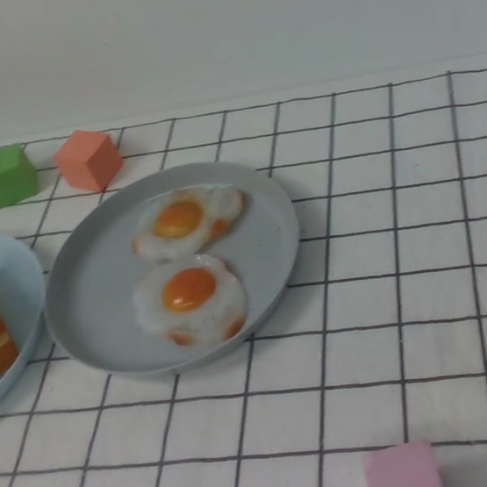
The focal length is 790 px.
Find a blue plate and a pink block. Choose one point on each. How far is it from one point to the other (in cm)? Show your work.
Blue plate: pixel (3, 260), depth ~ 62.0 cm
Pink block: pixel (409, 459), depth ~ 39.6 cm
Offset across the image ~ 28.7 cm
Depth offset = 62.0 - 39.6 = 22.4 cm
Total distance = sqrt(offset across the image**2 + depth offset**2) = sqrt(28.7**2 + 22.4**2) = 36.4 cm
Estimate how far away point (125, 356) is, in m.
0.529
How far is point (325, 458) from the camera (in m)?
0.446
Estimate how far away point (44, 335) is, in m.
0.566
